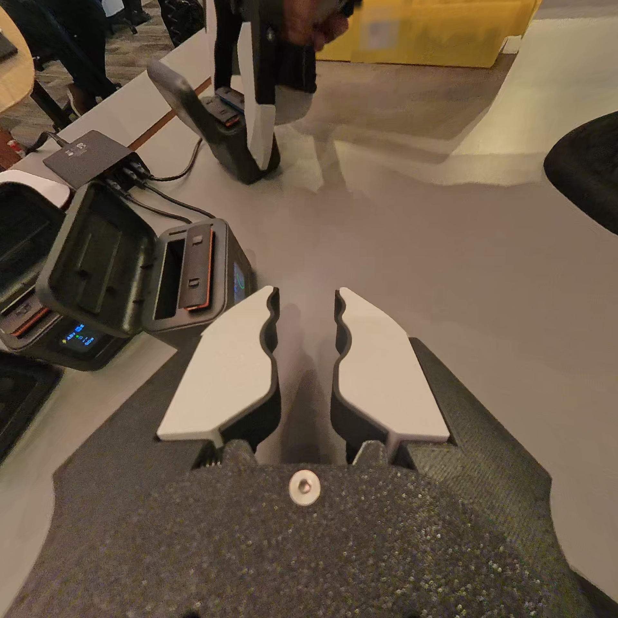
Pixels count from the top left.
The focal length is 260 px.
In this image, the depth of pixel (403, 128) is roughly 261 mm.
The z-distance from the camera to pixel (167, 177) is 266 mm.
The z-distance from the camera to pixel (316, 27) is 209 mm.
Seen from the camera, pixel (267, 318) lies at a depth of 101 mm.
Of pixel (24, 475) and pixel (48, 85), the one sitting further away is pixel (48, 85).
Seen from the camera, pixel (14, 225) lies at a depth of 157 mm.
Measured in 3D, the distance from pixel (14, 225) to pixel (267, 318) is 181 mm.
